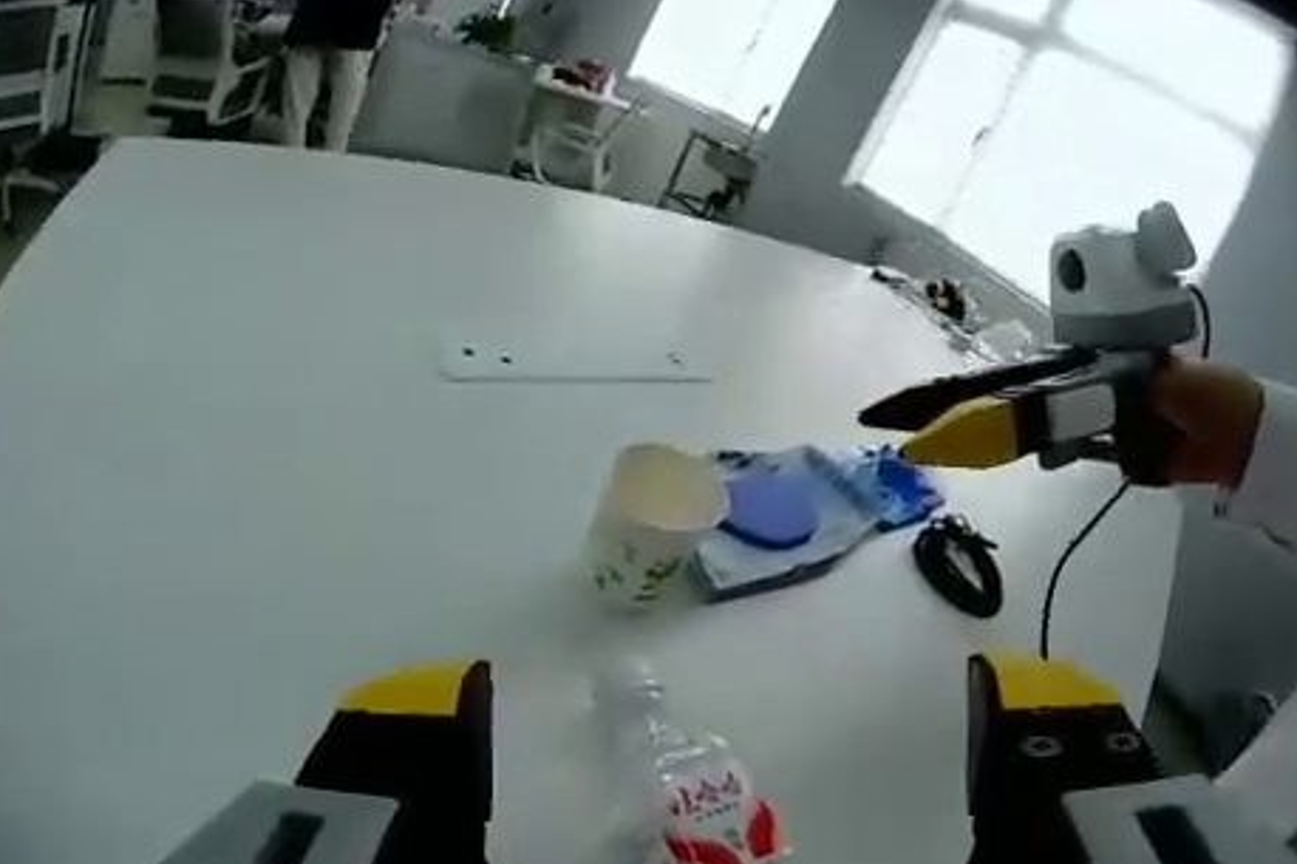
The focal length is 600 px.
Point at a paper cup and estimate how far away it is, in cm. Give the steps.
Pixel: (664, 499)
Edges: (625, 607), (683, 450)
Size in the image = √((683 - 625)² + (607 - 450)²) = 167 px
Actual size ≈ 9.6 cm
Depth = focal length · actual size / size in the image = 600 · 9.6 / 167 = 34.5 cm
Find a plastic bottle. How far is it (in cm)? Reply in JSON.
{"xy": [706, 839], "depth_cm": 17.8}
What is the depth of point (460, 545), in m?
0.309
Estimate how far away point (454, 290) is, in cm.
54.5
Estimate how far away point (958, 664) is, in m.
0.410
